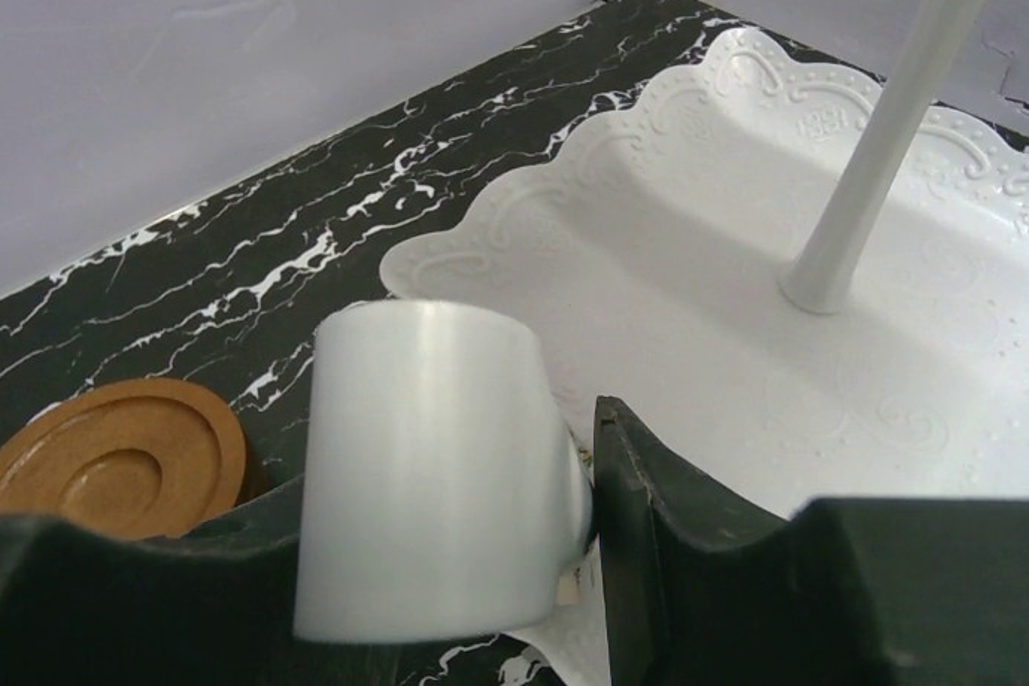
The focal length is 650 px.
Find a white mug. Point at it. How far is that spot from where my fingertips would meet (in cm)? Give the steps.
Where the fingertips would meet: pixel (514, 411), depth ≈ 14.9 cm
White mug: pixel (448, 485), depth ≈ 7.2 cm
Forward = object depth − fingertip depth = 7.2 − 14.9 = -7.7 cm
Right of the fingertips ≈ -0.3 cm
Down from the fingertips ≈ -0.1 cm
Total distance = √(forward² + right² + down²) = √((-7.7)² + (-0.3)² + (-0.1)²) = 7.7 cm
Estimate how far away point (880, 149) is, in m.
0.158
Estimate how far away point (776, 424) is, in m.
0.166
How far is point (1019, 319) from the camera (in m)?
0.189
